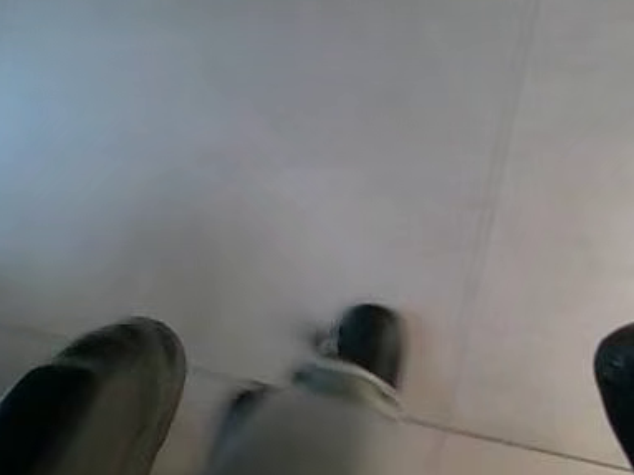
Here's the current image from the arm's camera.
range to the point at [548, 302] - 62 centimetres
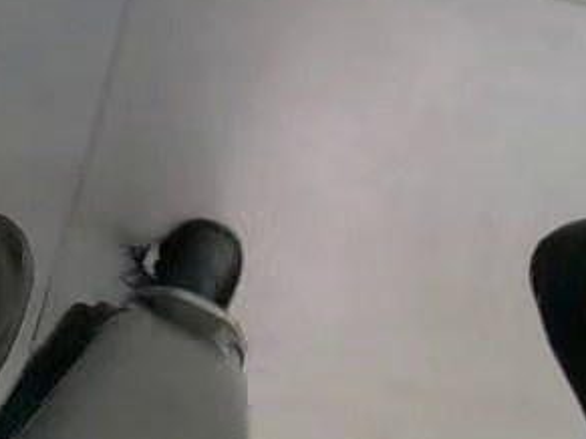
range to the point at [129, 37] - 59 centimetres
